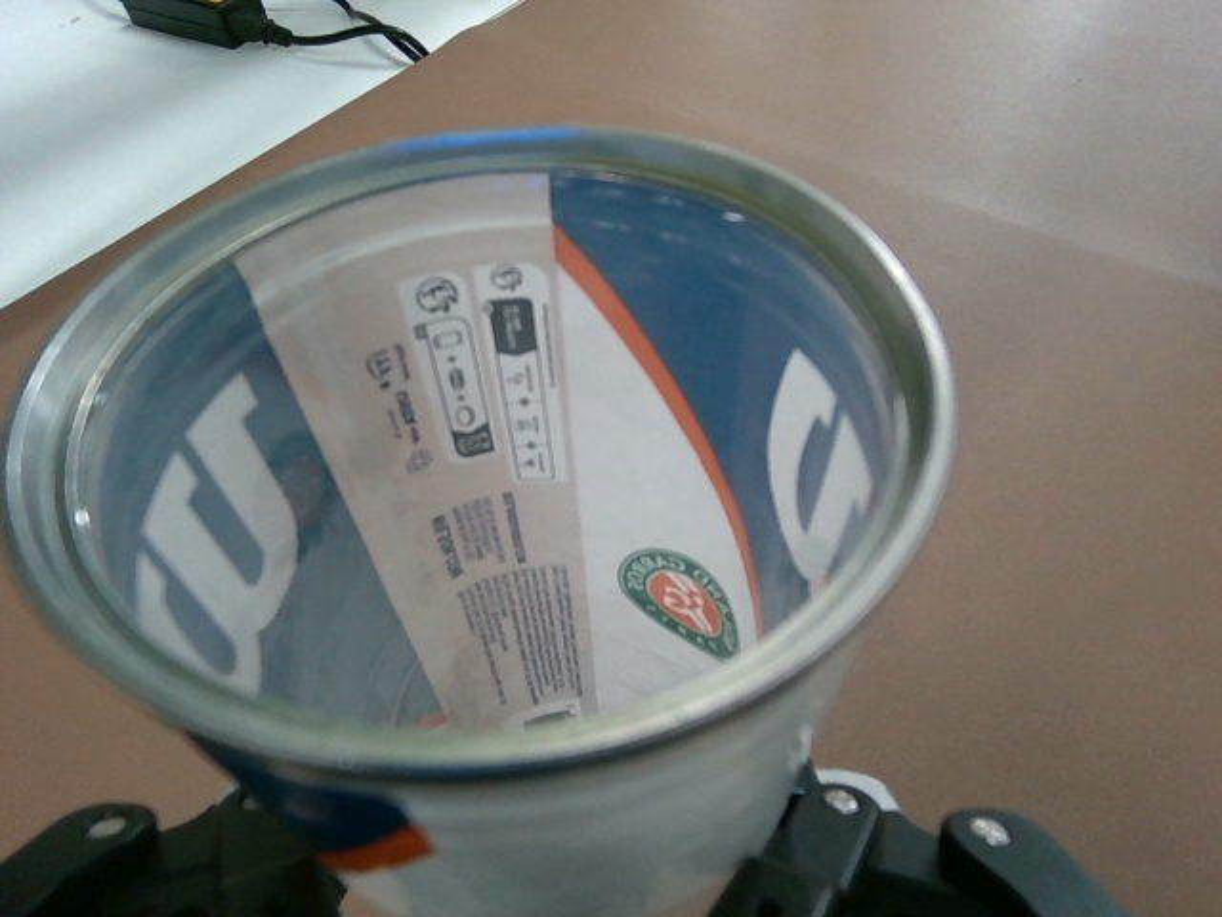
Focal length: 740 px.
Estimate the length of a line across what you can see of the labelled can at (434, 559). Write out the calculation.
Real size: about 10.8 cm
Edges: (243, 784), (769, 166)
Size in pixels = sqrt((769 - 243)^2 + (784 - 166)^2) = 812 px
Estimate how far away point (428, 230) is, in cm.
13.4
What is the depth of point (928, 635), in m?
0.260
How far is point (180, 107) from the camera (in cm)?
49.1
